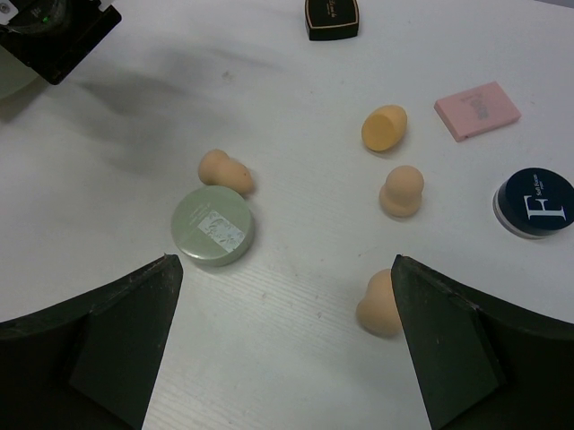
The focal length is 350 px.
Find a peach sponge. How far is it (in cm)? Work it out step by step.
Location: (226, 171)
Endpoints: (200, 163), (252, 178)
Size in the image = √((252 - 200)² + (178 - 163)²) = 54 px
Physical size ≈ 5.3 cm
Distance = focal length × physical size / size in the image = 350 × 5.3 / 54 = 34.4 cm
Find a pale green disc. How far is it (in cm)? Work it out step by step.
Location: (213, 226)
Endpoints: (185, 197), (241, 253)
Size in the image = √((241 - 185)² + (253 - 197)²) = 79 px
Physical size ≈ 7.8 cm
Distance = focal length × physical size / size in the image = 350 × 7.8 / 79 = 34.6 cm
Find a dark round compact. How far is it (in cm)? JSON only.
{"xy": [535, 203], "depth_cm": 31.4}
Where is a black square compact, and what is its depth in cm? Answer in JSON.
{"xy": [332, 19], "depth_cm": 43.3}
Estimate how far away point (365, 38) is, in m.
0.441
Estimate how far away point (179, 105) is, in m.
0.421
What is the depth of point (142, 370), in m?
0.112
